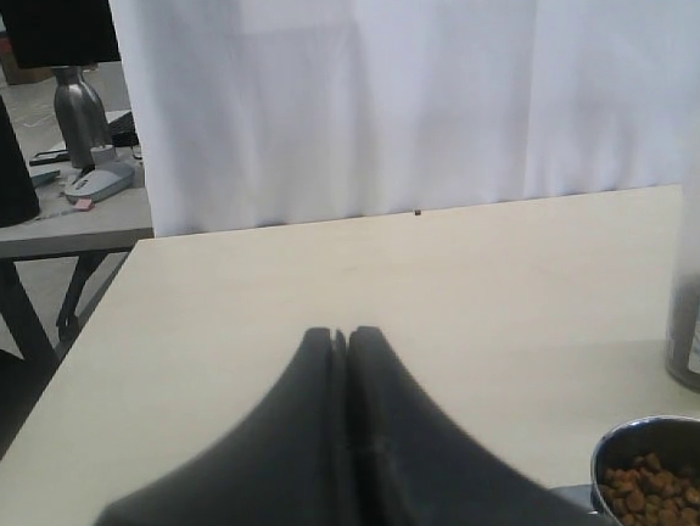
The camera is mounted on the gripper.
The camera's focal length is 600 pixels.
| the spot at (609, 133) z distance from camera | 26 in |
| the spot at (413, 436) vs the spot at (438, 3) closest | The spot at (413, 436) |
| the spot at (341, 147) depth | 25 in |
